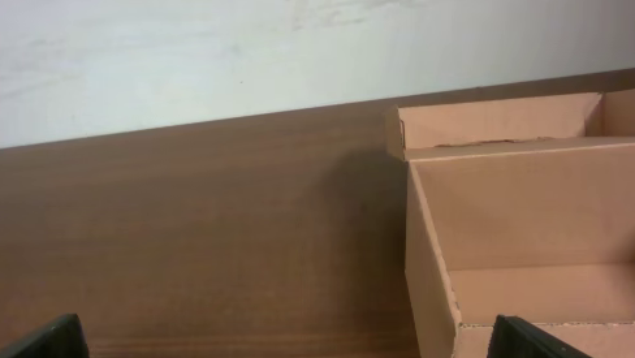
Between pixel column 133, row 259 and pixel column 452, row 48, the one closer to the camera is pixel column 133, row 259.
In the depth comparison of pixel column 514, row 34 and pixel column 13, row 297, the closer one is pixel column 13, row 297.
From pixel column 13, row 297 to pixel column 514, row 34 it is 65 cm.
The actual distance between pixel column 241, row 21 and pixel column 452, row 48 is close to 29 cm.
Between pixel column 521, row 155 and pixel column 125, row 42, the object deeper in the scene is pixel column 125, row 42.
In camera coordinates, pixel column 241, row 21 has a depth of 56 cm.
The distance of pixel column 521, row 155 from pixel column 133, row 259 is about 33 cm.
